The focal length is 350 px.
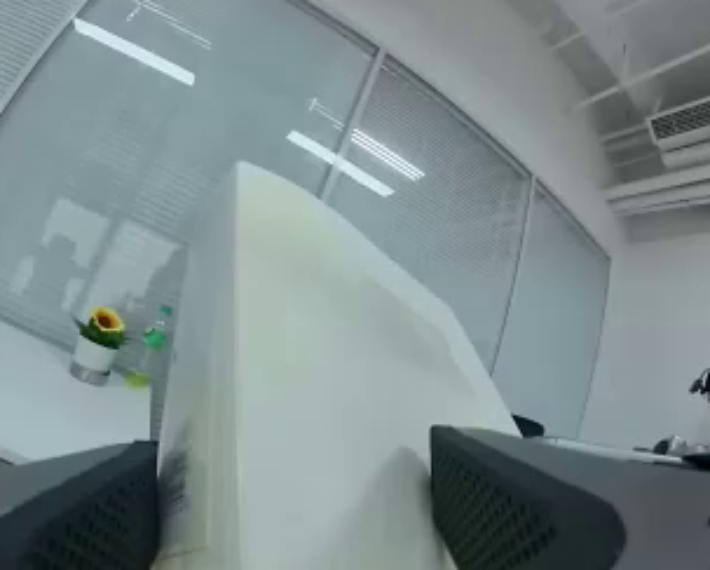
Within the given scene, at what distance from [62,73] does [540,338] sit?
231.7 cm

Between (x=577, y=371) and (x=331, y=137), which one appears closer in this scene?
(x=331, y=137)

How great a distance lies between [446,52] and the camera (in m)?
1.543

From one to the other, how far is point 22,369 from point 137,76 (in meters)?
0.927

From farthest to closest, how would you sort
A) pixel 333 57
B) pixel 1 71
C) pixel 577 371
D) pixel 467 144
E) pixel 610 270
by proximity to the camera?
pixel 610 270
pixel 577 371
pixel 467 144
pixel 333 57
pixel 1 71

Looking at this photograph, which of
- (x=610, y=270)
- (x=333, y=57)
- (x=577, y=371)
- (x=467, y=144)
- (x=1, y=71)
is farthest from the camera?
(x=610, y=270)

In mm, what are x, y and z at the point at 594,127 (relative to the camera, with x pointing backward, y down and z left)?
(-2294, -1108, -1809)

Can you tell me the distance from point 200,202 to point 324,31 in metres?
0.891

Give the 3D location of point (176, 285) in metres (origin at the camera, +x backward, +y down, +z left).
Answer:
(-0.960, 0.006, 0.524)

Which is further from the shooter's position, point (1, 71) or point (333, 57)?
point (333, 57)

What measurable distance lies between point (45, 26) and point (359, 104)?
1.168m

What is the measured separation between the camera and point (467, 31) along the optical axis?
1637 millimetres

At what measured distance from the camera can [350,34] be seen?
1275 mm

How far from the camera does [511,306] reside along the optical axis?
1668 millimetres

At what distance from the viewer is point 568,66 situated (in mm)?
2191

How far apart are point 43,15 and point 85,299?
978 millimetres

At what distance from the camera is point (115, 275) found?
0.870 meters

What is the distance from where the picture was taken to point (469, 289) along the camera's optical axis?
60.47 inches

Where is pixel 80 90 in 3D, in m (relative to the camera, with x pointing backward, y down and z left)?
(-0.785, -0.597, 0.826)

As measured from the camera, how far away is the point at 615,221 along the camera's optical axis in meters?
2.354

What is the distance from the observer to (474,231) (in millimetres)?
1566

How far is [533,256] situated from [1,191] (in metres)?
2.211
